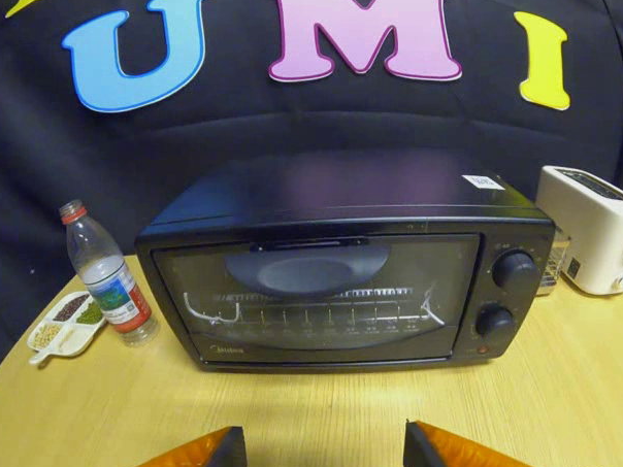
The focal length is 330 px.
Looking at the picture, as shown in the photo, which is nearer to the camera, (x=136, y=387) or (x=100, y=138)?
(x=136, y=387)

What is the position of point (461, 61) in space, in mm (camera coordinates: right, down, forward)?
(307, -446, 566)

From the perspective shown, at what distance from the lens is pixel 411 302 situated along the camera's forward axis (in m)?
0.247

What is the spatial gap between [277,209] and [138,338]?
0.279 m

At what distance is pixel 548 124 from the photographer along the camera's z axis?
62.8 centimetres

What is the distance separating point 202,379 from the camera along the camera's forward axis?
0.308 metres

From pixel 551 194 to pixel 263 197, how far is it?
505 mm

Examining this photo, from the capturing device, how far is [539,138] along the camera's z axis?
0.653 meters

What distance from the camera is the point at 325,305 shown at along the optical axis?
25.2 cm

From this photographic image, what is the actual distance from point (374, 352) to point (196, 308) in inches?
6.46

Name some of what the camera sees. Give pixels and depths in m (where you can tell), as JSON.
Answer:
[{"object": "small white divided dish", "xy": [65, 327], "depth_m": 0.391}, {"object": "small glass", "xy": [554, 261]}, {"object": "wooden table", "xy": [327, 406], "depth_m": 0.265}, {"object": "black toaster oven", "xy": [345, 268], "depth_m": 0.234}, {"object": "clear plastic water bottle", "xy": [107, 273]}, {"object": "handle", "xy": [293, 244], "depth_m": 0.228}]

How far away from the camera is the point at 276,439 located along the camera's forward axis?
0.774 feet

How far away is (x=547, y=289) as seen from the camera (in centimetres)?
38.2

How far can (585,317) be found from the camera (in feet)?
1.078

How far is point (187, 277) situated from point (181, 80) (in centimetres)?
54.5

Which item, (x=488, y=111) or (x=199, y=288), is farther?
(x=488, y=111)

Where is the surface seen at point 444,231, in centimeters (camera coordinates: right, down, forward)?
(9.0, -0.4, 21.7)

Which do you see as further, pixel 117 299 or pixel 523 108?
pixel 523 108
